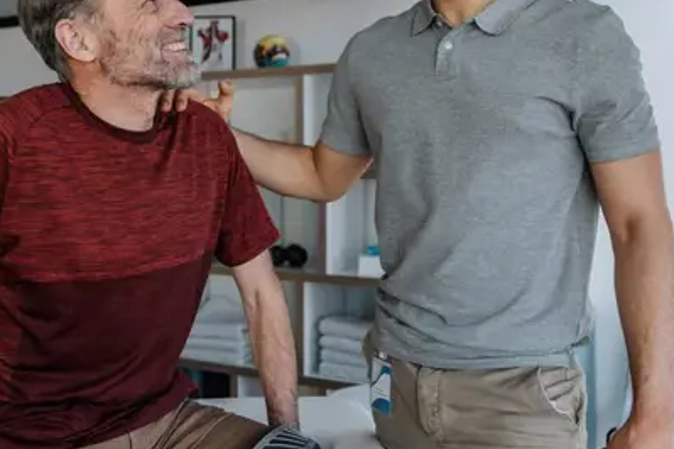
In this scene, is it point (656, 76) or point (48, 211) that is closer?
point (48, 211)

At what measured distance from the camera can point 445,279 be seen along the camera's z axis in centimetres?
131

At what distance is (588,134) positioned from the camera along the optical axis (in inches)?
49.5

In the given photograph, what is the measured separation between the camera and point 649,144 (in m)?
1.25

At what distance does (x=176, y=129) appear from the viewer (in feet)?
5.03

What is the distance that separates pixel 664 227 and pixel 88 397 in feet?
2.99

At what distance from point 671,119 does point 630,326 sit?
70.8 inches

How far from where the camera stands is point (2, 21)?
4.38 meters

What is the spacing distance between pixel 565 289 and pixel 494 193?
18 cm

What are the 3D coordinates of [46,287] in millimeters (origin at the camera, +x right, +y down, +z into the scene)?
(-453, 98, 1365)

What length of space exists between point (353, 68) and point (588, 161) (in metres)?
0.42

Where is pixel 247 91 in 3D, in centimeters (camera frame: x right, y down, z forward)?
(-37, -55, 361)

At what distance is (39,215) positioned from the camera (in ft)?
4.46

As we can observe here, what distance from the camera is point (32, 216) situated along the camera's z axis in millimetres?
1357

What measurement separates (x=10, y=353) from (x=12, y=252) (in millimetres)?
158

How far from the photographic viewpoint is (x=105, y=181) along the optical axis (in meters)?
1.41

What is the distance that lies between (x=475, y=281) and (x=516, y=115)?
0.81 feet

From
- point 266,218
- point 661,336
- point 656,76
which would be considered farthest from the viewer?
point 656,76

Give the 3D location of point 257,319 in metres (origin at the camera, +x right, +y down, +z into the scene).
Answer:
(-0.15, 0.18, 1.69)

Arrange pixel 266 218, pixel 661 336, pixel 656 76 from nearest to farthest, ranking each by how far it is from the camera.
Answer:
pixel 661 336, pixel 266 218, pixel 656 76

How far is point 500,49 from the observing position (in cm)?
130
